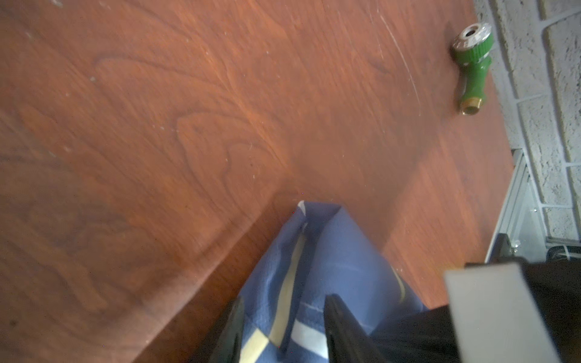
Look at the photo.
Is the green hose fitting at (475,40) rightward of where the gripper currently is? Yes
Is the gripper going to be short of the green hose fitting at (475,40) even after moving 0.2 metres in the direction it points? Yes
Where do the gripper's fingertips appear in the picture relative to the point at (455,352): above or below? Above
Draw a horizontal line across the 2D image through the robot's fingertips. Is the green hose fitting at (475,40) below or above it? Above
